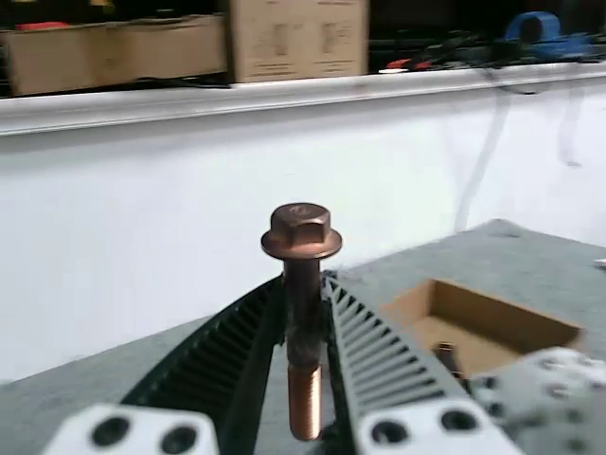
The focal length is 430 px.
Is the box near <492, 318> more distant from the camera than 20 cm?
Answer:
yes
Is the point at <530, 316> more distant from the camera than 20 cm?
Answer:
yes
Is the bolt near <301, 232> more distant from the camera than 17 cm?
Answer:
no
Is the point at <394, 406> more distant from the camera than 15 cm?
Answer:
no
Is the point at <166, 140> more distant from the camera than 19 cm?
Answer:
yes
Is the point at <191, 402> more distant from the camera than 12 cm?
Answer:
no
